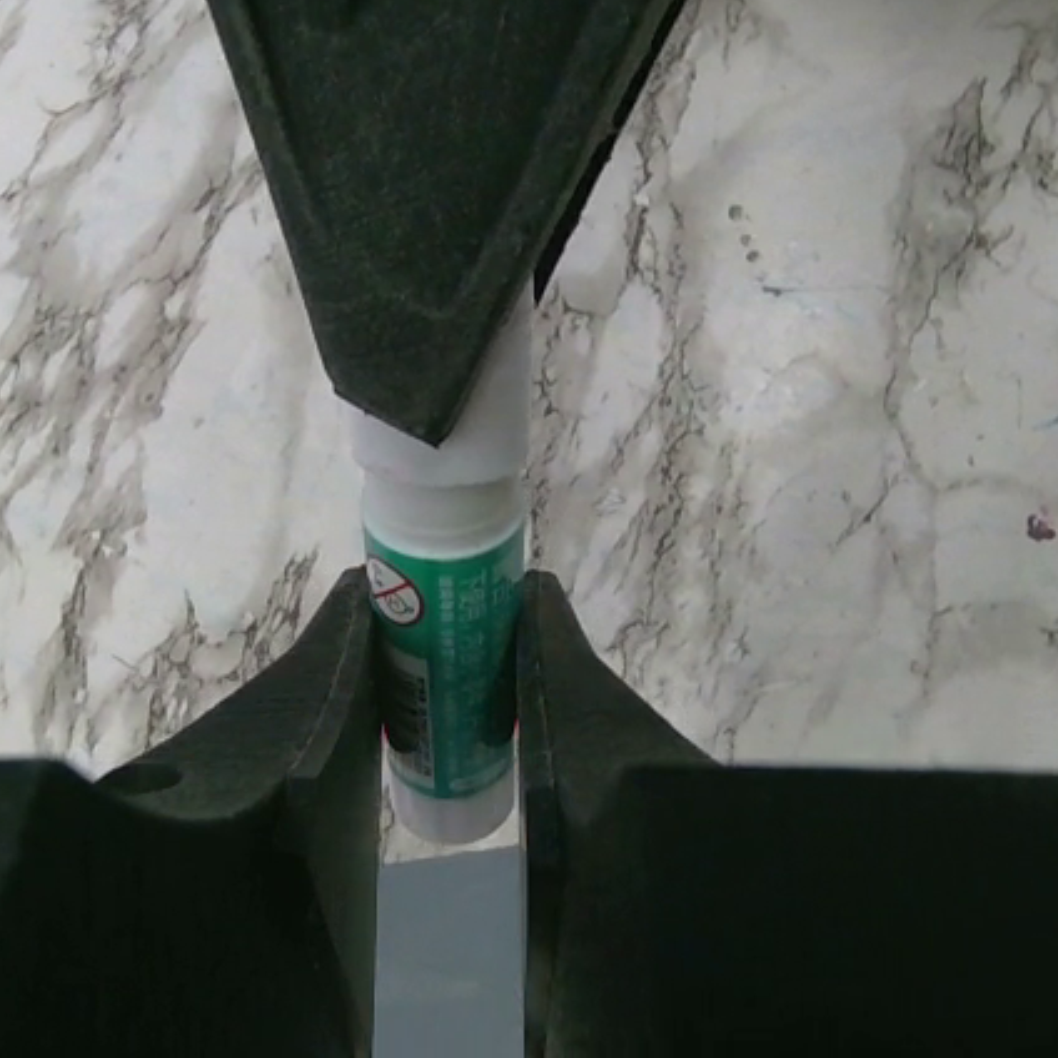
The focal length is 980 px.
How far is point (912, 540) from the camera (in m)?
0.326
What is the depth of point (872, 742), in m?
0.313
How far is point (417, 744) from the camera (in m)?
0.099
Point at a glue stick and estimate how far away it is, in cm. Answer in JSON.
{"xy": [440, 507], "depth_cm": 11.0}
